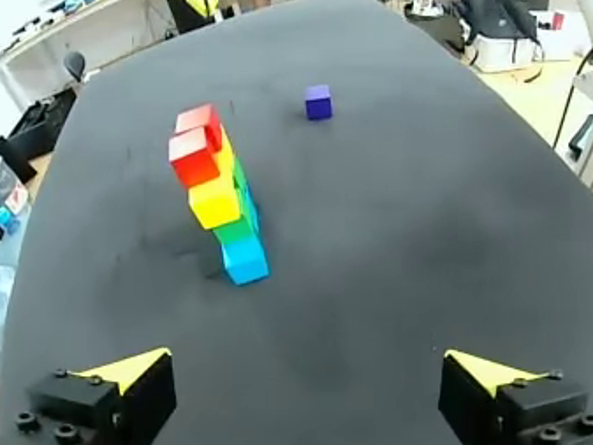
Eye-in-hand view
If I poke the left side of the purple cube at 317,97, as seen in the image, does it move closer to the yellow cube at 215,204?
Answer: no
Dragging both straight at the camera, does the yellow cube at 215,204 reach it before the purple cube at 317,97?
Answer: yes
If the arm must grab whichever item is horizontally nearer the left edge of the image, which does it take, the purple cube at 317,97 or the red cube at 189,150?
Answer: the red cube
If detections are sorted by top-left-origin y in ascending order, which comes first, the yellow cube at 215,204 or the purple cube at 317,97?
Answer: the purple cube
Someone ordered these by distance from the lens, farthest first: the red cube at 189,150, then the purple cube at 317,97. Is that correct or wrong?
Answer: wrong
